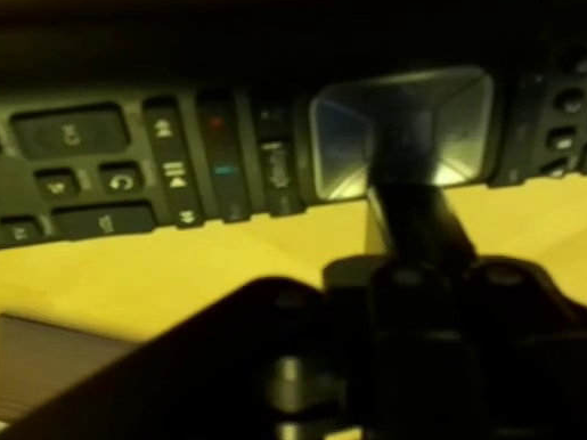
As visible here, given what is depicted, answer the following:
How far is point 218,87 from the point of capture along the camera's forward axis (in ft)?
0.467

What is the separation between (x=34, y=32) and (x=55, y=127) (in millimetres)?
18

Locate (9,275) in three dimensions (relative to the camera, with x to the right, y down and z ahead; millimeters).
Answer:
(-76, 15, 221)

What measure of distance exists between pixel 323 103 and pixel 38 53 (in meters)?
0.051

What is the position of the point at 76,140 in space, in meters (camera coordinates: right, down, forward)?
(-0.039, -0.014, 0.146)

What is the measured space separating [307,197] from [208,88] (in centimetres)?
3.5

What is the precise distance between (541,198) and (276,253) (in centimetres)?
7.1

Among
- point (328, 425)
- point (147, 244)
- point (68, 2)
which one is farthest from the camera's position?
point (147, 244)

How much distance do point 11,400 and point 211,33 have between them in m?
0.128

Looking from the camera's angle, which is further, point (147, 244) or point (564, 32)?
point (147, 244)

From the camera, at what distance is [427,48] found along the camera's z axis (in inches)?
5.69

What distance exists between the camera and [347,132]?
15.3 centimetres

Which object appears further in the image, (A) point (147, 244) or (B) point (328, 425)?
(A) point (147, 244)

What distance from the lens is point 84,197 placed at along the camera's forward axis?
0.160 m

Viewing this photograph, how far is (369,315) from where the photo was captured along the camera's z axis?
11.8cm

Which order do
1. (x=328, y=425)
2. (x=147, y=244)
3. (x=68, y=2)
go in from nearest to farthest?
(x=328, y=425), (x=68, y=2), (x=147, y=244)

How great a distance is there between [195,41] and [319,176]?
0.036m

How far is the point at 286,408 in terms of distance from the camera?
0.409ft

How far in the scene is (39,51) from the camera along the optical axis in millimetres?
142

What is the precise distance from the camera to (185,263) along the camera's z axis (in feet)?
0.744

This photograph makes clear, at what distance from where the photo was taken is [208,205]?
0.166 m

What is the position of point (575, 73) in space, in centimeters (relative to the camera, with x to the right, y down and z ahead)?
(4.9, -2.6, 14.8)

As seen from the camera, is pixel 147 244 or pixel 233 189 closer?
pixel 233 189
